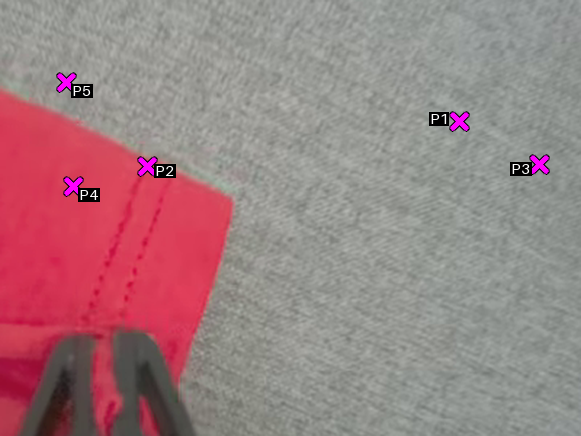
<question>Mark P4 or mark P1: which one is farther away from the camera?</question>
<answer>Mark P1 is further.</answer>
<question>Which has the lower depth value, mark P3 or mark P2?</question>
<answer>Mark P2 is nearer the lens.</answer>
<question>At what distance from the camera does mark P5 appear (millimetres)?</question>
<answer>Somewhere near 136 millimeters.</answer>
